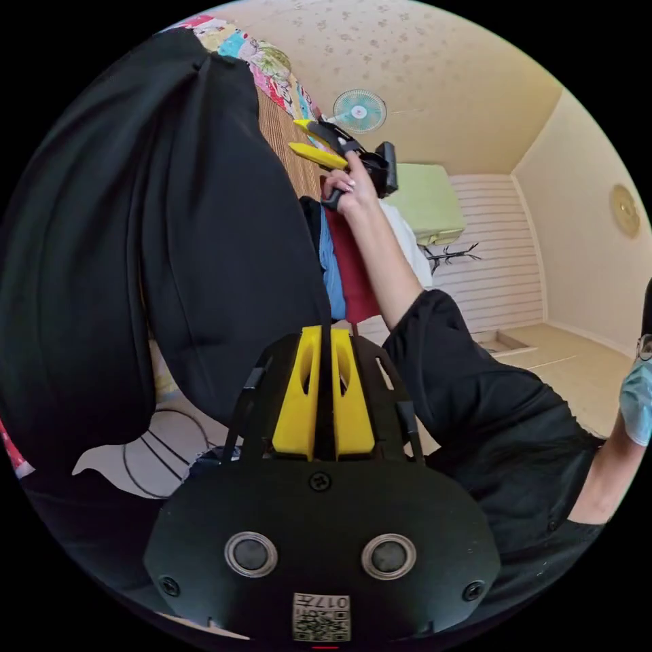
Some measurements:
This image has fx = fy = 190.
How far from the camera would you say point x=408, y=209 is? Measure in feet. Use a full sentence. From where the picture was taken, point x=408, y=209 is about 6.3 feet away.
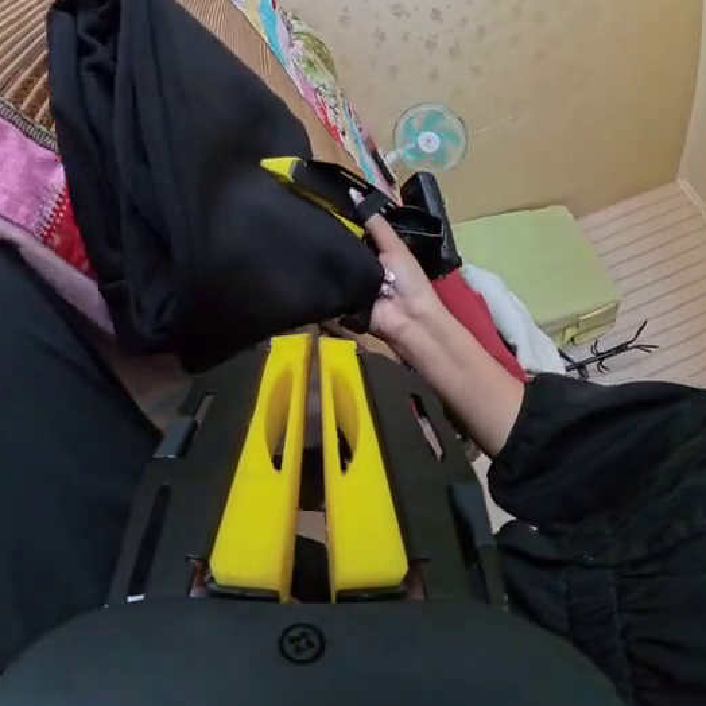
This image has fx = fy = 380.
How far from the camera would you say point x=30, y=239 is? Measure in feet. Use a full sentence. From where the picture was taken, point x=30, y=239 is about 0.6 feet away.
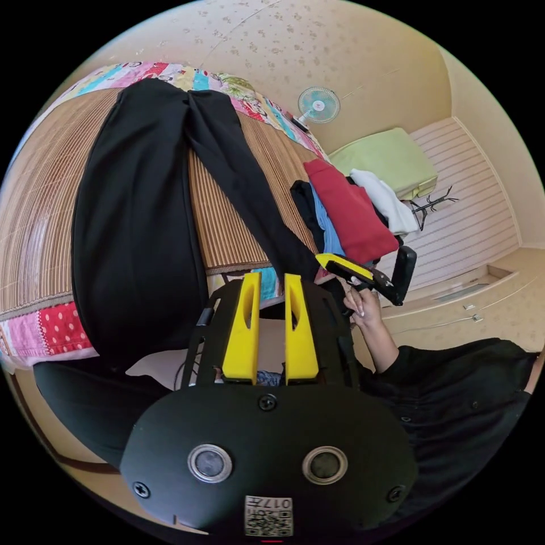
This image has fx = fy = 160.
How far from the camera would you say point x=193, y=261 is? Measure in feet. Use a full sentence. From where the picture was taken, point x=193, y=261 is about 0.8 feet away.
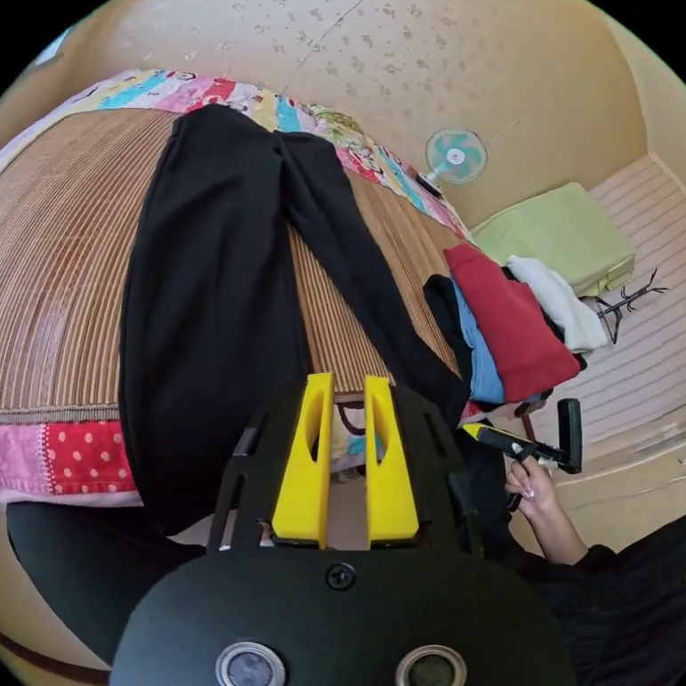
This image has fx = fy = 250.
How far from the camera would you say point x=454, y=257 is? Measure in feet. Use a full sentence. From where the picture was taken, point x=454, y=257 is about 1.9 feet away.
